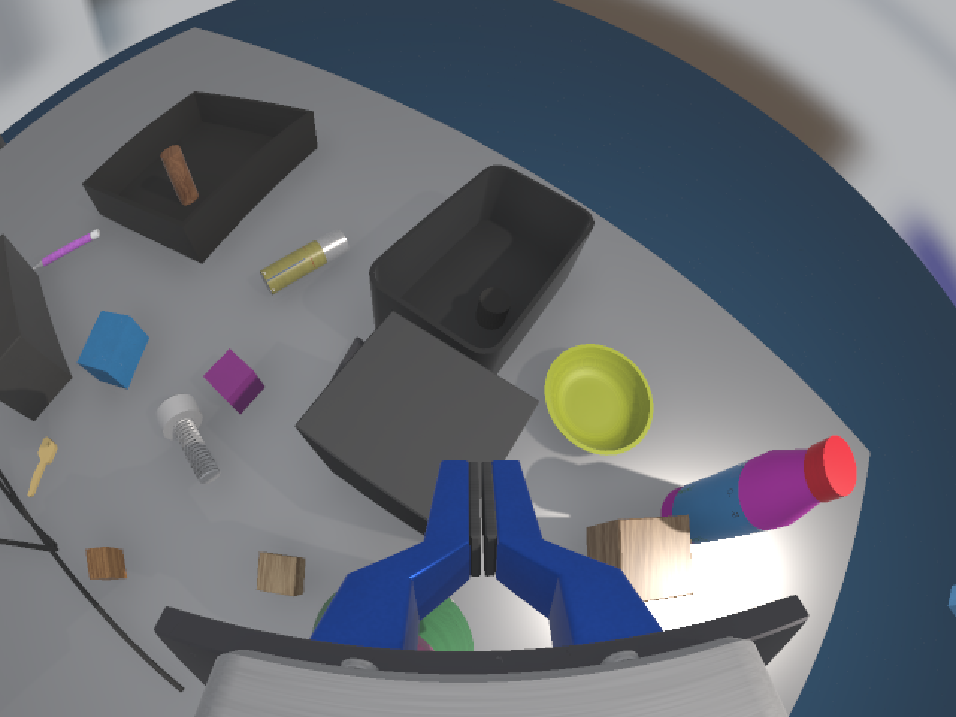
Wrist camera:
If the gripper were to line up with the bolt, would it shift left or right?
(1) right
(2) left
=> (2) left
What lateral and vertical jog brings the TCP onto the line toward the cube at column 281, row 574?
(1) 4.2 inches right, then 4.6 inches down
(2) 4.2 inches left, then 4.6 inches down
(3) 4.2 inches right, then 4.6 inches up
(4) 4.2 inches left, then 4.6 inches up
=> (2) 4.2 inches left, then 4.6 inches down
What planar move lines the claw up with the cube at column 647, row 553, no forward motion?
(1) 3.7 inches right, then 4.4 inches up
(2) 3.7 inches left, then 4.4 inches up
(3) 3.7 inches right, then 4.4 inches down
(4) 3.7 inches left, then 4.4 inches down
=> (3) 3.7 inches right, then 4.4 inches down
